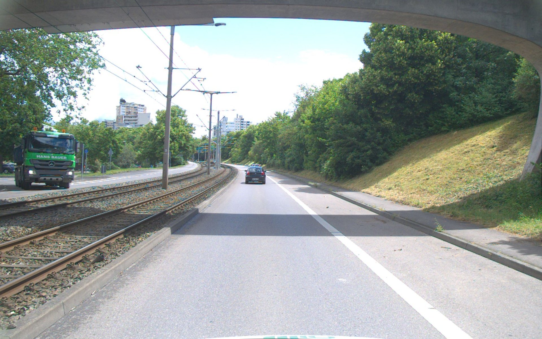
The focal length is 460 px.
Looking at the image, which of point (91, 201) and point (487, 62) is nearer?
point (91, 201)

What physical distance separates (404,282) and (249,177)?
3172 cm

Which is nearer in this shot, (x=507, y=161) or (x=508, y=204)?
(x=508, y=204)

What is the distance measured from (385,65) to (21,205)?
77.9 feet

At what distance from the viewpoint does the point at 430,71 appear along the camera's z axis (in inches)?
1164

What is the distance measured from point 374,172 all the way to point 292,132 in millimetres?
41474

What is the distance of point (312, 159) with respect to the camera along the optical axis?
51456mm

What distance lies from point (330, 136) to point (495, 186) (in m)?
17.8

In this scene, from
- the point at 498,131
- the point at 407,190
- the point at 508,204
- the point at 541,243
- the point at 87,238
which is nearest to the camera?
the point at 541,243

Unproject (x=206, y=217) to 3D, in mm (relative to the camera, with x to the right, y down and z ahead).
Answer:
(-2148, 1493, 14198)

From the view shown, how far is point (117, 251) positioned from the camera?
8.60 meters

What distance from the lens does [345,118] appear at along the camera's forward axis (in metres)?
34.6

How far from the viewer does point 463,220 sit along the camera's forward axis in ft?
42.1

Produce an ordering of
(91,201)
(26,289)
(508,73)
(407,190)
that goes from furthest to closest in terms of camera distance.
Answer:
(508,73), (407,190), (91,201), (26,289)

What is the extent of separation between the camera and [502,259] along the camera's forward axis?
25.7 feet

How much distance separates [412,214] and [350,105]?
17.9 m

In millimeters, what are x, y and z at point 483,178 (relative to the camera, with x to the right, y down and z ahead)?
(8896, 459, 19476)

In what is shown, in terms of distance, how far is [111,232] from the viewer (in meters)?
11.3

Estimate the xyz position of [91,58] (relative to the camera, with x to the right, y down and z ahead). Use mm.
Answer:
(-11335, -6322, 27994)

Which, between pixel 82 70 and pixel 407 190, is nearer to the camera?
pixel 407 190

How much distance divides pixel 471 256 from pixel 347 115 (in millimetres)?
28316

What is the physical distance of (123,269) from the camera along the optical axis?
664 centimetres

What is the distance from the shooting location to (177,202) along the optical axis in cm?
2032
